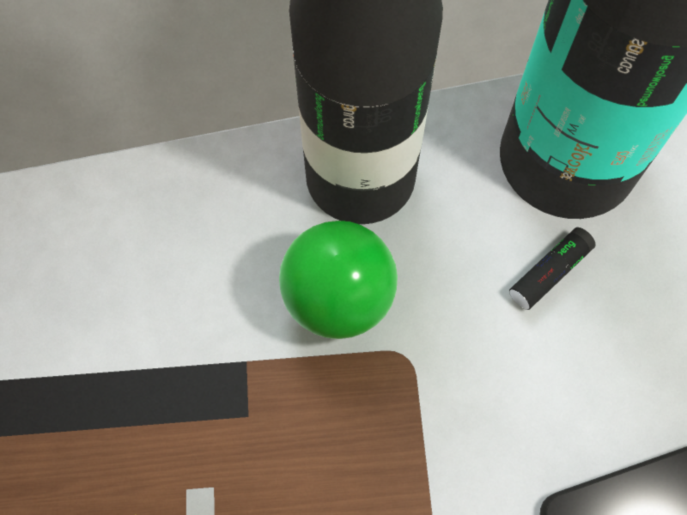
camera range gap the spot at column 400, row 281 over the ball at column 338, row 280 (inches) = 2.3
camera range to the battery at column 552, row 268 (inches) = 16.3
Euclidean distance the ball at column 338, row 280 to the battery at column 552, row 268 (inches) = 4.6
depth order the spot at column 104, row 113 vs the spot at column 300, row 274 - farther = spot at column 104, row 113
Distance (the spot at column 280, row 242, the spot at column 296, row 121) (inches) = 2.9
